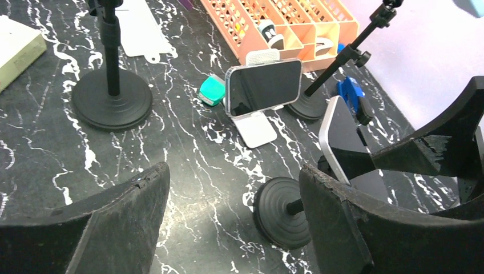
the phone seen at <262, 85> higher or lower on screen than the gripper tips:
higher
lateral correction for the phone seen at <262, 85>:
1.6 in to the right
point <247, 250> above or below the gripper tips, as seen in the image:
below
